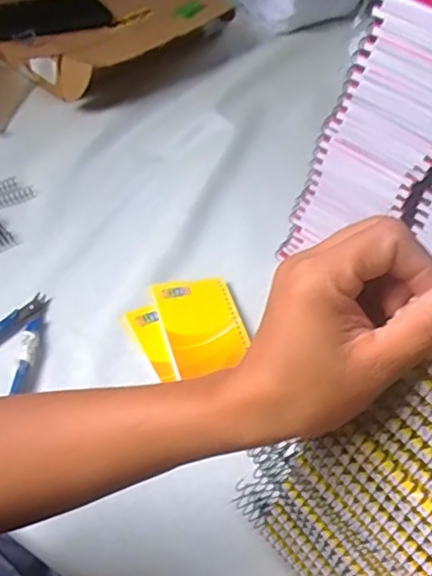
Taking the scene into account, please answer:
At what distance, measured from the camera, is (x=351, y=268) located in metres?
0.25

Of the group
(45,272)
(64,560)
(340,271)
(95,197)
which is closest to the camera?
(340,271)

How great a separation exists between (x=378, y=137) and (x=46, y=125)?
17.60 inches

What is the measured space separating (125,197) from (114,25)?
0.30 metres

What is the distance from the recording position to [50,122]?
765 millimetres

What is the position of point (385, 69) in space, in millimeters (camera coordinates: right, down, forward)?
(127, -165, 473)

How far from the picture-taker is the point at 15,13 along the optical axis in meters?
0.80

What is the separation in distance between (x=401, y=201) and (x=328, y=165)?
7.2 centimetres

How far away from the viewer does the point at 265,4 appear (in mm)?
973

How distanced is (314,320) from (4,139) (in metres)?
0.59

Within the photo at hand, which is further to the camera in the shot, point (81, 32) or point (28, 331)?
point (81, 32)

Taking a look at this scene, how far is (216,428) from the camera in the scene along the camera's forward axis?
0.27 meters

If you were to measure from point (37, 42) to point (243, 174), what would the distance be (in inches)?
12.71

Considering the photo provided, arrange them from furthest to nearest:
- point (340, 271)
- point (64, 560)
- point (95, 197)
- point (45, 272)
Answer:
1. point (95, 197)
2. point (45, 272)
3. point (64, 560)
4. point (340, 271)

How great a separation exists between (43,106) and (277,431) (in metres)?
0.66

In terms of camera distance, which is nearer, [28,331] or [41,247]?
[28,331]

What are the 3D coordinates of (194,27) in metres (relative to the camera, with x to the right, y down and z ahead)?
(-0.034, -0.376, 0.873)

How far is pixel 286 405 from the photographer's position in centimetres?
25.6

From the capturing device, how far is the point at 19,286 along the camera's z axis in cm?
56.6

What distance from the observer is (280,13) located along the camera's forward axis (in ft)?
3.16

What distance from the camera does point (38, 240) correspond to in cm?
61.5

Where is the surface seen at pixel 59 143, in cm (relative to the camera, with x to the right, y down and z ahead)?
(-20.1, -18.3, 73.2)

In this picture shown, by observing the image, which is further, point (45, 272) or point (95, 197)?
point (95, 197)
